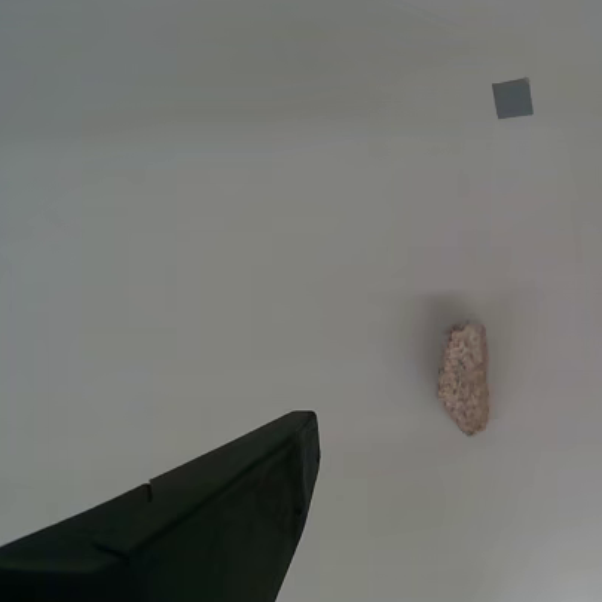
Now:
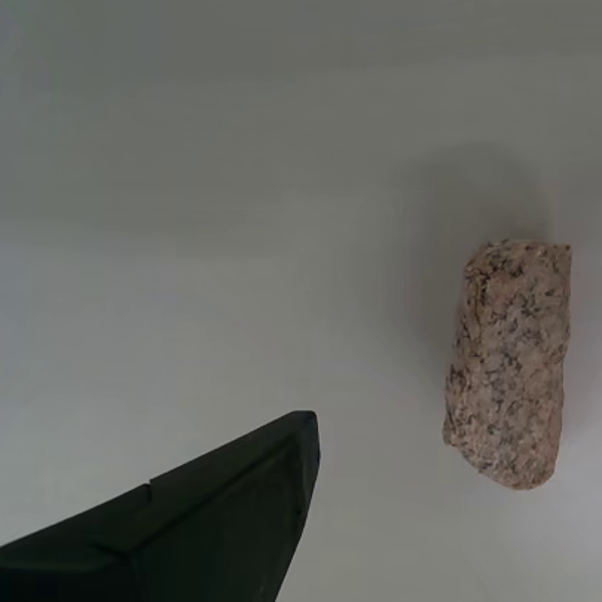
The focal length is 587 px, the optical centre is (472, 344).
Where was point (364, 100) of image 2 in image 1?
[404, 273]
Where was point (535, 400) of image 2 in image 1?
[473, 384]
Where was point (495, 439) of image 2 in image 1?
[456, 397]
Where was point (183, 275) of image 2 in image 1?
[323, 344]
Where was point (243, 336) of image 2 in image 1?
[346, 372]
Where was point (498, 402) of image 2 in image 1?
[457, 380]
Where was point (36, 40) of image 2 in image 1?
[278, 253]
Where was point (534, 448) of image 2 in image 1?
[473, 408]
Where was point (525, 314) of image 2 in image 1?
[466, 346]
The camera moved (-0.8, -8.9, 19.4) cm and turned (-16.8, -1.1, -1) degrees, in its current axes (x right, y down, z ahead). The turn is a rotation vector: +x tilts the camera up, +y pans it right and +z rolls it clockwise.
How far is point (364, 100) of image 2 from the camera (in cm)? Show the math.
In image 1: (404, 273)
Lens distortion: small
With the camera's turn undone = (404, 273) rotated by (16.8, 1.1, 1) degrees = (413, 86)
Disparity in x = 413 - 364 = 49 px
Pixels from centre = 413 - 472 = -59 px
Depth = (focal length × move right - pixels from centre × move ahead) / disparity = (587 × (-0.8) - (-59) × 19.4) / 49 = (-469.6 - (-1144.6)) / 49 = 675 / 49 = 13.8 cm
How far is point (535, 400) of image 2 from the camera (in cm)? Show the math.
In image 1: (473, 384)
Lens distortion: small
With the camera's turn undone = (473, 384) rotated by (16.8, 1.1, 1) degrees = (485, 210)
Disparity in y = 210 - 400 = -190 px
Pixels from centre = 210 - 344 = -134 px
Depth = (focal length × move down - pixels from centre × move ahead) / disparity = (587 × (-8.9) - (-134) × 19.4) / (-190) = (-5224.3 - (-2599.6)) / (-190) = -2624.7 / (-190) = 13.8 cm
